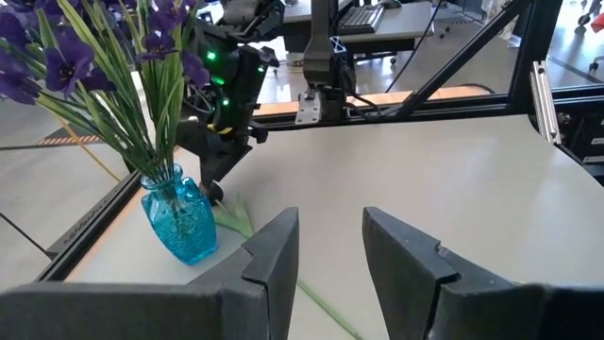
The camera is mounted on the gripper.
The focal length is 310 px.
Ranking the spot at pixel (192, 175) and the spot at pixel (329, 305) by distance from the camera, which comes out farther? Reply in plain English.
The spot at pixel (192, 175) is further.
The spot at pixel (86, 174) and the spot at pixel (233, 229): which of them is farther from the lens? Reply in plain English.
The spot at pixel (86, 174) is the more distant one.
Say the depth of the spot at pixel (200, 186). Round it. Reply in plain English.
The depth is 49 cm.
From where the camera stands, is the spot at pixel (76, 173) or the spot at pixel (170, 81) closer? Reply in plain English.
The spot at pixel (170, 81) is the nearer one.
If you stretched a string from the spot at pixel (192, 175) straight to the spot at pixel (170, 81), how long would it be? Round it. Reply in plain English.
They're about 32 cm apart.
